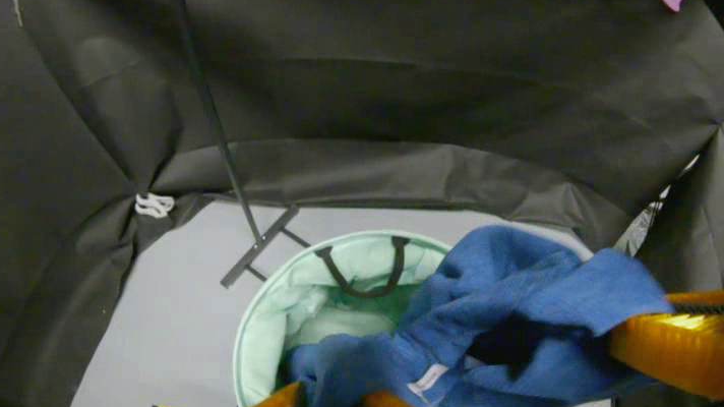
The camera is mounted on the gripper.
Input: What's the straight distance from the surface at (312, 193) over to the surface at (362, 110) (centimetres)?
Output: 32.9 cm
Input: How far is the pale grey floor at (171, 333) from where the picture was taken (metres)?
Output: 0.671 m
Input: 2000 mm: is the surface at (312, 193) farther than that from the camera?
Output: nope
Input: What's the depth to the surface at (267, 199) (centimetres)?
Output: 88.9 cm
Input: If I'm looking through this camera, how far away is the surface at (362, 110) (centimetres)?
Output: 65.0 cm
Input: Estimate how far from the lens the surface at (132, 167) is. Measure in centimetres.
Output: 70.6 cm
